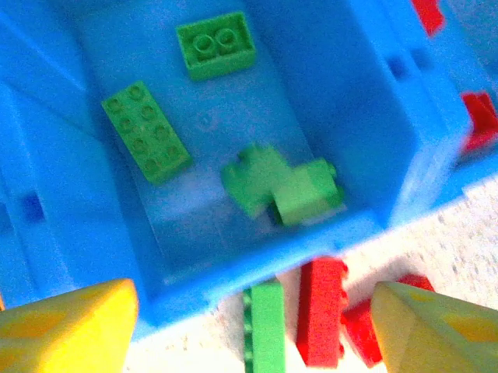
- Which of the green brick at x=141, y=123 or the red lego at x=322, y=297 sits with a smaller gap to the image's lower border?
- The red lego.
- Turn the photo upside down with a half-turn. Is the red lego at x=322, y=297 then to the right or left of the green brick at x=141, y=123?
- Left.
- If a sheet were pulled sideways across the picture so it covered the green brick at x=141, y=123 before the red lego at x=322, y=297, which side would it come from, left or right?
- Left.
- Taking x to grow rightward, would the offset dx = x_object - x_centre for the blue bin at x=348, y=85 be negative or positive?
- Positive.
